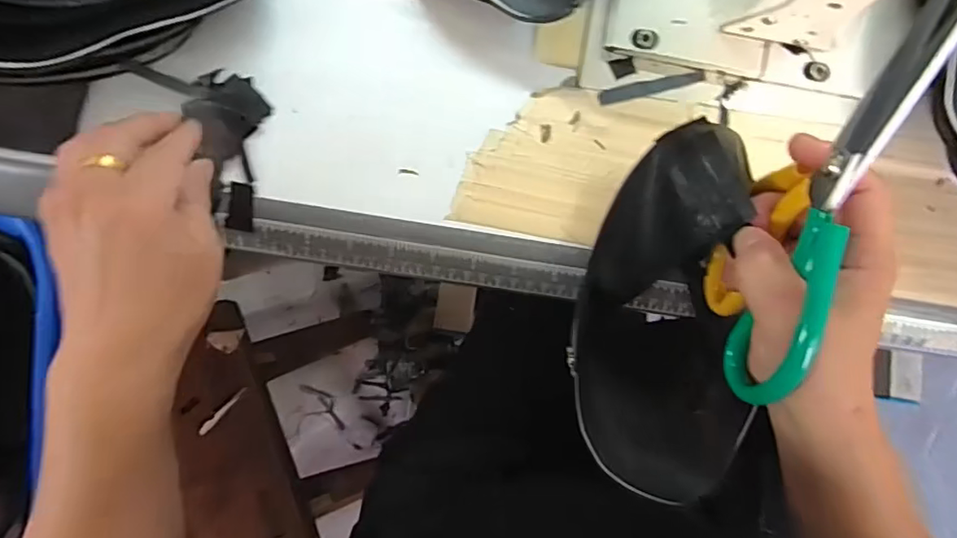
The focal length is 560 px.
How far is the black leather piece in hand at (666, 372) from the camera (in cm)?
34.7
